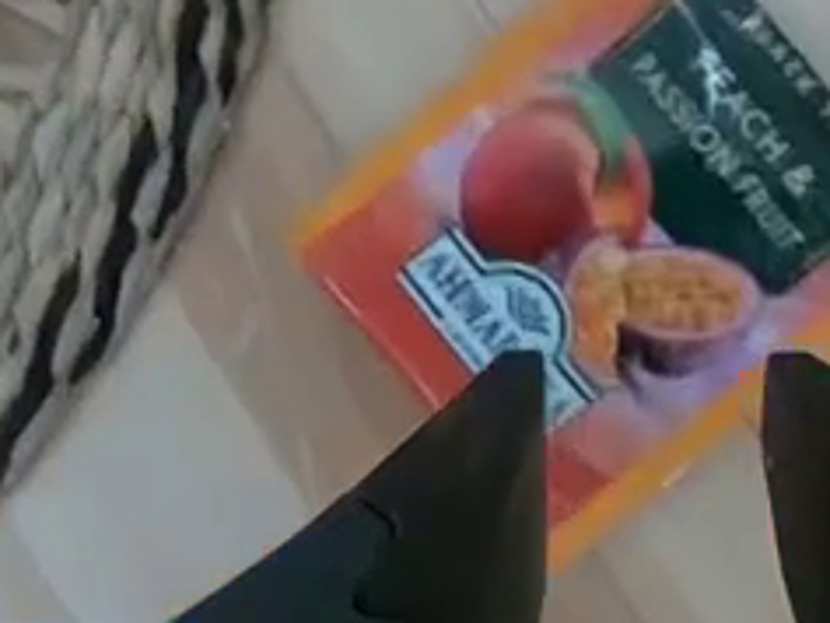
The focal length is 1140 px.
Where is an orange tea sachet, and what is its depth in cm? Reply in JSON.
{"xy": [639, 211], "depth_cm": 16.4}
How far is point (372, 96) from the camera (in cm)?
17.4
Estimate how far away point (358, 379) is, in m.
0.18
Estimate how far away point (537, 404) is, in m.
0.09
